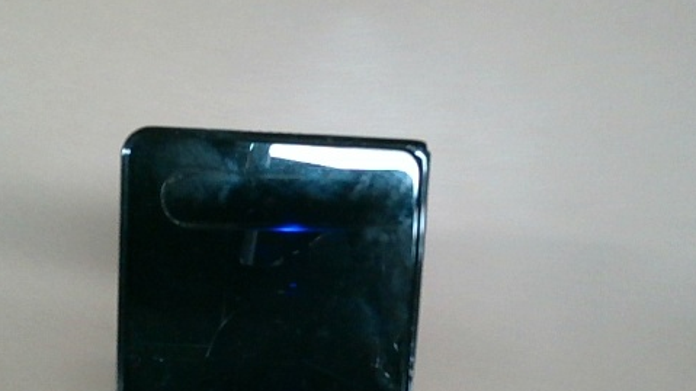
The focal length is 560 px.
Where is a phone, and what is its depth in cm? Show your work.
Pixel: (272, 258)
Endpoints: (119, 362), (411, 370)
Size in pixels = sqrt((411 - 119)**2 + (370 - 362)**2) = 292 px
True size ~ 7.0 cm
Distance = focal length * true size / size in pixels = 560 * 7.0 / 292 = 13.4 cm
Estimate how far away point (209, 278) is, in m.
0.131
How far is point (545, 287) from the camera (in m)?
0.284
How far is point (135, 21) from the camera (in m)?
0.268
